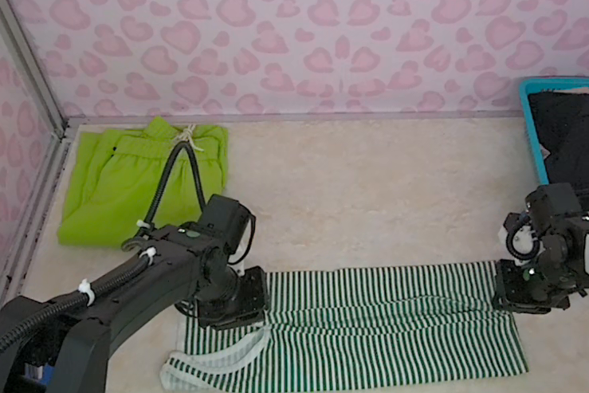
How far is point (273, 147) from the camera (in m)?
1.187
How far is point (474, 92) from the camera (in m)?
1.231
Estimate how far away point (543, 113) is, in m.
1.097
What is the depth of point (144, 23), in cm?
109.5
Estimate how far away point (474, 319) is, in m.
0.928
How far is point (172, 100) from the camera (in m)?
1.236
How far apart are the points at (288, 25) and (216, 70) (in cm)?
18.1
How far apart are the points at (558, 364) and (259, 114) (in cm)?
73.1
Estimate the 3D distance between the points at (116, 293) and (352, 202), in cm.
61.3
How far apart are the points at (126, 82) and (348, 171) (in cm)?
48.2
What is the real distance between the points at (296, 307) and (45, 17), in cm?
68.9
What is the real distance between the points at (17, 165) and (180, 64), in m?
0.364
